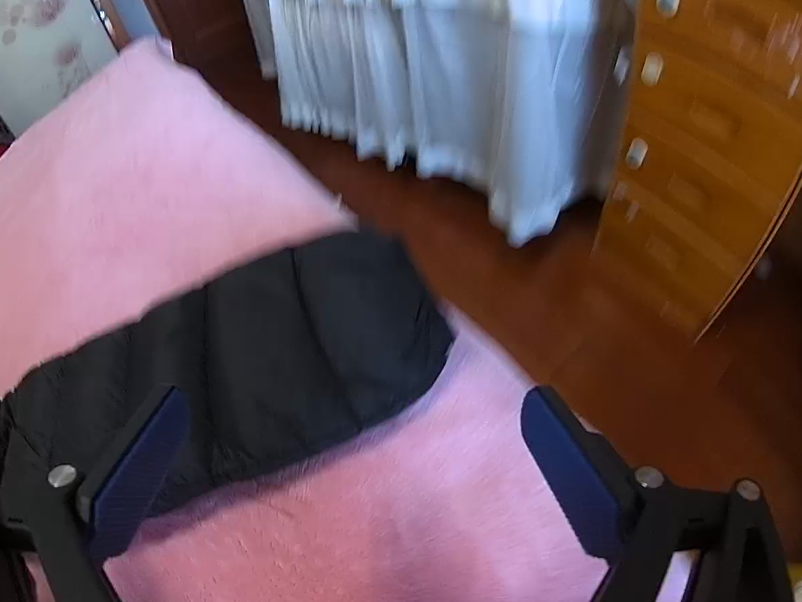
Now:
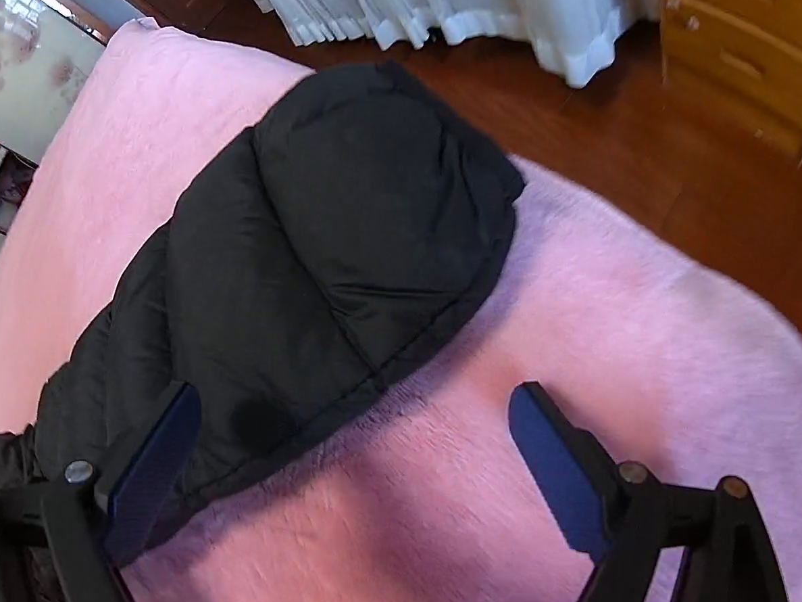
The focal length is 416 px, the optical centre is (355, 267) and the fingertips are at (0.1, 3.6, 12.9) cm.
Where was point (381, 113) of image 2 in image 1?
[389, 277]
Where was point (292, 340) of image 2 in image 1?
[315, 394]
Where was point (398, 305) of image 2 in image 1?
[378, 389]
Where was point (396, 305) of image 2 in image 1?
[377, 388]
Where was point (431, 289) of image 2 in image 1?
[397, 384]
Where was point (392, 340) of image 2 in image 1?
[371, 407]
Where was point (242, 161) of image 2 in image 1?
[284, 271]
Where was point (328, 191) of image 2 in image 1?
[347, 315]
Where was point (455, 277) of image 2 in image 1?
[411, 382]
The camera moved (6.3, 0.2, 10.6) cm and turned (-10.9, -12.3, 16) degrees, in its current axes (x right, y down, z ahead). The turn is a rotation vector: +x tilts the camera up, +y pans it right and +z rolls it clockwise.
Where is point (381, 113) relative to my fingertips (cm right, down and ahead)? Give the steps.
In image 1: (389, 277)
Lens distortion: small
With the camera's turn undone = (389, 277) rotated by (10.9, 12.3, -16) degrees = (472, 173)
Disparity in x = 472 - 381 = 91 px
Pixels from centre = 472 - 355 = 117 px
Depth = (focal length * move right - pixels from centre * move ahead) / disparity = (416 * 6.3 - 117 * 10.6) / 91 = (2620.8 - 1240.2) / 91 = 1380.6 / 91 = 15.2 cm
Right of the camera ≈ 1.0 cm
Down from the camera ≈ -5.9 cm
From the fingertips = (right, down, depth) - fingertips = (1.0, -5.9, 15.2) - (0.1, 3.6, 12.9) = (0.9, -9.5, 2.3) cm
Would closing now pinch that exact spot? no
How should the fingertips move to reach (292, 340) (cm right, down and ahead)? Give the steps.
In image 1: (315, 394)
Lens distortion: small
With the camera's turn undone = (315, 394) rotated by (10.9, 12.3, -16) degrees = (428, 306)
Disparity in x = 428 - 292 = 136 px
Pixels from centre = 428 - 355 = 73 px
Depth = (focal length * move right - pixels from centre * move ahead) / disparity = (416 * 6.3 - 73 * 10.6) / 136 = (2620.8 - 773.8) / 136 = 1847 / 136 = 13.6 cm
Right of the camera = (x - centre x) * depth / focal length = (292 - 355) * 13.6 / 416 = -2.1 cm
Down from the camera = (y - centre y) * depth / focal length = (340 - 267) * 13.6 / 416 = 2.4 cm
From the fingertips = (right, down, depth) - fingertips = (-2.1, 2.4, 13.6) - (0.1, 3.6, 12.9) = (-2.2, -1.2, 0.7) cm
Would closing now pinch that exact spot? maybe
